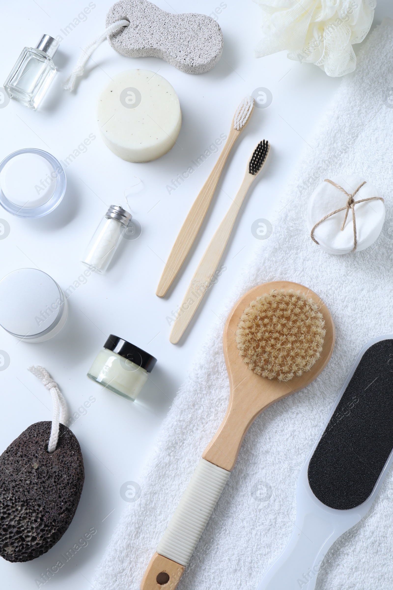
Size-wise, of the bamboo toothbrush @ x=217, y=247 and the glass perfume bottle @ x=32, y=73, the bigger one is the bamboo toothbrush.
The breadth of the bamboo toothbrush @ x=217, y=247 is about 1.3 centimeters.
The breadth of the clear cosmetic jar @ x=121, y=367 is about 4.4 centimeters.
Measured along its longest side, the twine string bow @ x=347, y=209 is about 6.7 centimeters.
